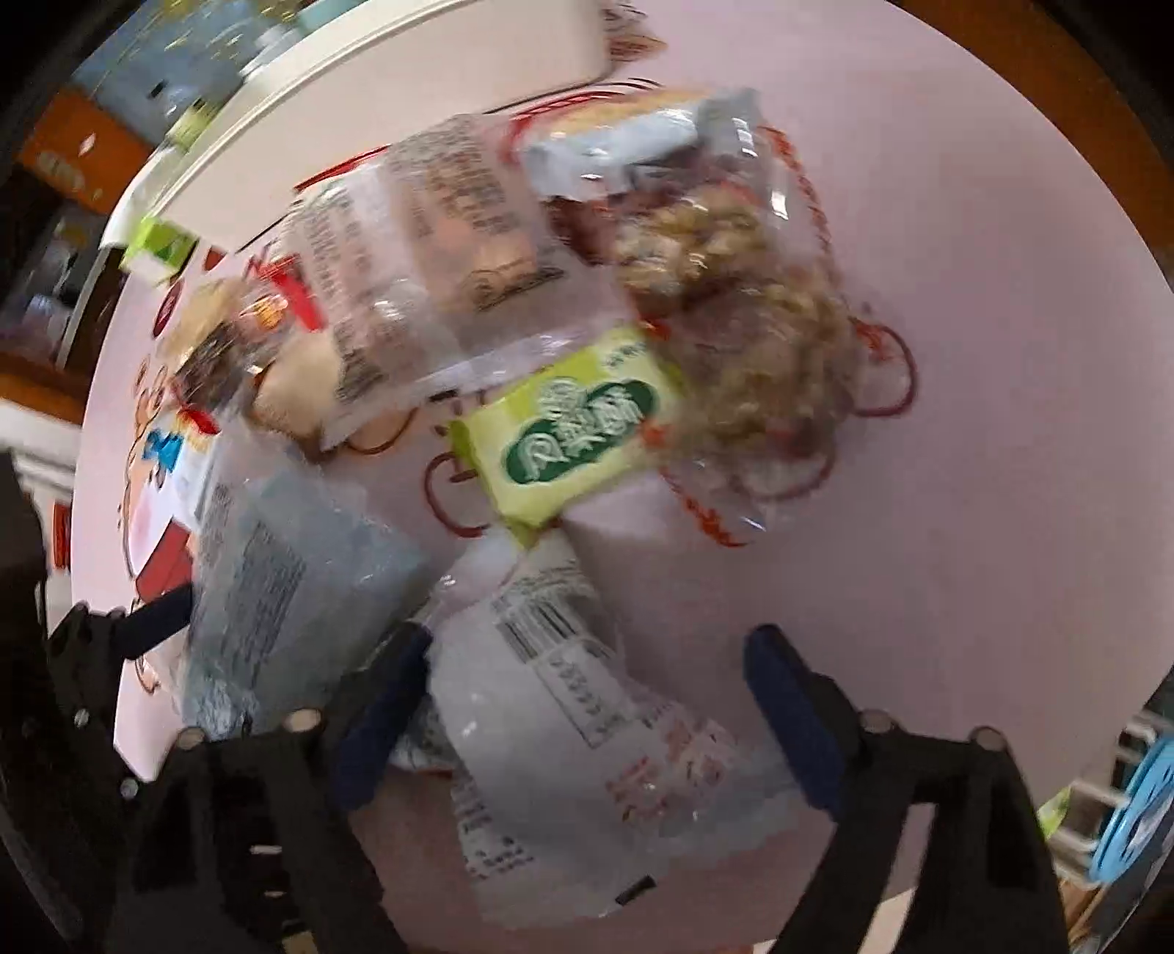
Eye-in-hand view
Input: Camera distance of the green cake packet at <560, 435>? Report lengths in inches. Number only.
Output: 4.7
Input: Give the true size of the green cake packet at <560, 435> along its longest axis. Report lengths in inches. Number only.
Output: 2.3
